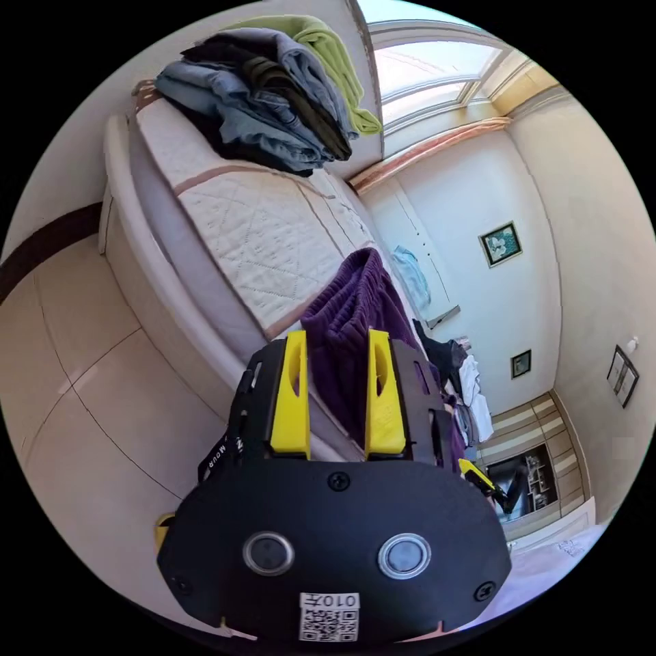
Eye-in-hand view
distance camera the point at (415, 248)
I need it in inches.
85.0
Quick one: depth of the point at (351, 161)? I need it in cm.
134.1
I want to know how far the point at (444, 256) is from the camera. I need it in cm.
212.7
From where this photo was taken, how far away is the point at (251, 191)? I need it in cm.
18.3
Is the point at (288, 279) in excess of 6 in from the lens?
yes
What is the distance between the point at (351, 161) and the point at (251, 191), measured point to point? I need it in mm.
1858
